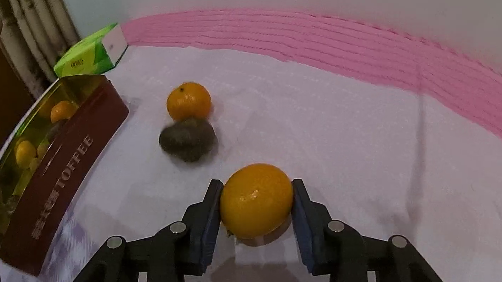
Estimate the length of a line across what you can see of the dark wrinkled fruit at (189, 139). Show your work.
True size ≈ 3.6 cm
Endpoints: (165, 151), (213, 128)
Apparent size = √((213 - 165)² + (151 - 128)²) = 53 px
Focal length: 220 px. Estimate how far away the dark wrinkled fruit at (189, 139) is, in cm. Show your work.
Distance from the camera = focal length · true size / apparent size = 220 · 3.6 / 53 = 14.9 cm
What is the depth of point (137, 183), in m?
0.148
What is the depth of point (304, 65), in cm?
21.2
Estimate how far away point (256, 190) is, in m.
0.095
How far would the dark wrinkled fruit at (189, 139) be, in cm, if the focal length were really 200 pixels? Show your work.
Distance from the camera = focal length · true size / apparent size = 200 · 3.6 / 53 = 13.6 cm
